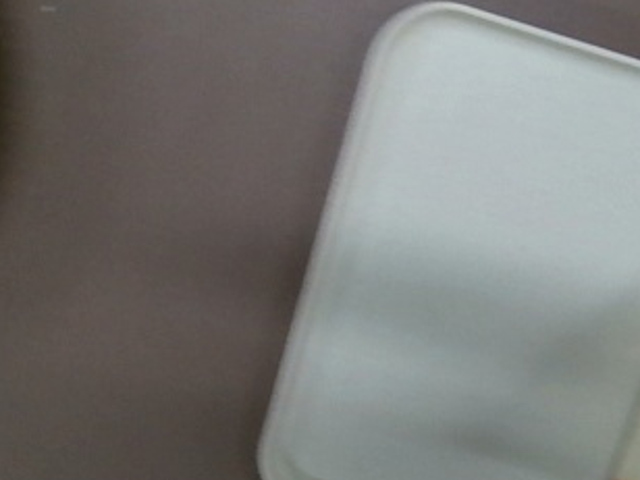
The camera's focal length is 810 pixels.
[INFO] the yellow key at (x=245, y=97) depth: not in view
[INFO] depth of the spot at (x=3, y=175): 41.5 centimetres
